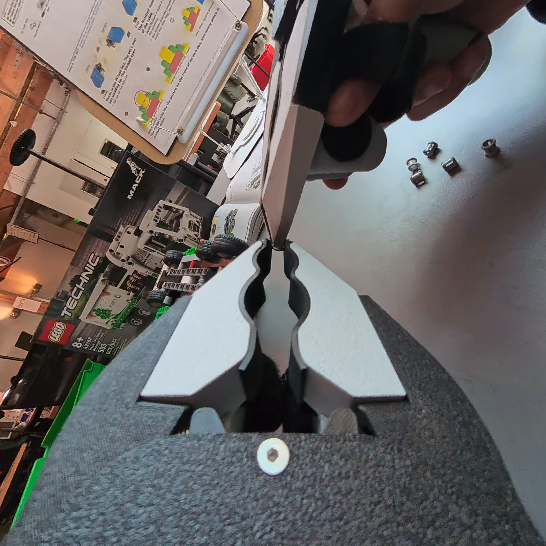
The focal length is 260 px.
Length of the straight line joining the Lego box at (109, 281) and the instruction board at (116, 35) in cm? about 43.2 centimeters
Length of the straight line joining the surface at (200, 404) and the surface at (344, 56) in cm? about 13.3 centimeters
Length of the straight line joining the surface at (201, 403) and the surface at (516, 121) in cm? about 22.6 centimeters
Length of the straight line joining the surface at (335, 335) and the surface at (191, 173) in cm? about 150.6 centimeters
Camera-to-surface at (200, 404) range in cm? about 6.3 centimeters
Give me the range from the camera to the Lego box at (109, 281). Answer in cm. about 47.3 centimeters
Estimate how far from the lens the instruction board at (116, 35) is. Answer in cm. about 46.9 centimeters
